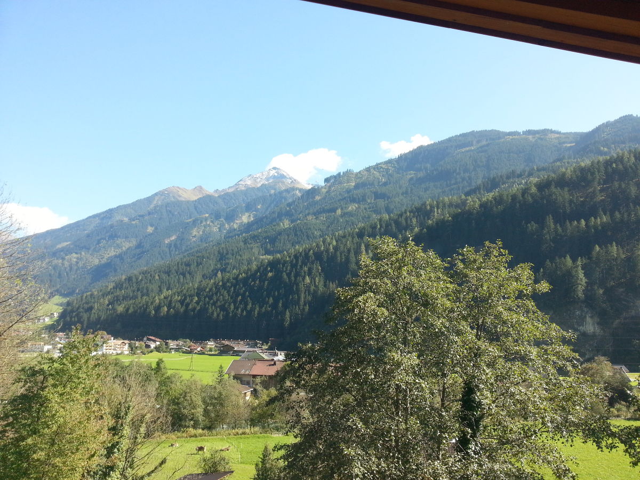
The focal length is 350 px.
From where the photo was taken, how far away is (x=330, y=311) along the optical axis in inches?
594

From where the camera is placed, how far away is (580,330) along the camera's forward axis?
70938 millimetres

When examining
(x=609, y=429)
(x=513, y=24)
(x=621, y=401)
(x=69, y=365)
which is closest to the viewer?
(x=513, y=24)

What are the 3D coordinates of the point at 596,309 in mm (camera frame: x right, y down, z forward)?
(57307, 14341, 72312)

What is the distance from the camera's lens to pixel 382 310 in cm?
1142

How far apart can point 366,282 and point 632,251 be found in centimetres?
9363

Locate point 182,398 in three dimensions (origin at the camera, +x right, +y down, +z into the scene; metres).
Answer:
(-18.94, 21.80, 47.84)

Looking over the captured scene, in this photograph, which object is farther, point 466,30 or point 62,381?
point 62,381

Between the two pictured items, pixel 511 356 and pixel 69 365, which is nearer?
pixel 511 356

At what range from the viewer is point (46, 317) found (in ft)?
63.2

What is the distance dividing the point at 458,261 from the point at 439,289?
4375 millimetres

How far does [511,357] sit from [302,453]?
9.26m

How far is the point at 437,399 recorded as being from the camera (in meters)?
13.5

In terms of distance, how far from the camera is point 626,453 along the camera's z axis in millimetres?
11336

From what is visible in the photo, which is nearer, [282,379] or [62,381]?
[282,379]

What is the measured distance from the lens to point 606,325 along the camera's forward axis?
7012 centimetres

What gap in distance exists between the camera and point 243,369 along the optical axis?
7138 cm

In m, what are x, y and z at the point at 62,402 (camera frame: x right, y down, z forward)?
(-11.42, 7.21, 15.45)

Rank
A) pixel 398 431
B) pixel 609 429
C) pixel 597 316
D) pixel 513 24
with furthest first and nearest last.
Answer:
pixel 597 316 → pixel 609 429 → pixel 398 431 → pixel 513 24

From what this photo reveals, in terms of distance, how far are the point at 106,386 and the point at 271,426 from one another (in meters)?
24.8

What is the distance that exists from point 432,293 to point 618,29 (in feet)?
36.6

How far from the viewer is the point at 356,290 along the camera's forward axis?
13523mm

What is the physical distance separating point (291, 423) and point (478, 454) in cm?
681
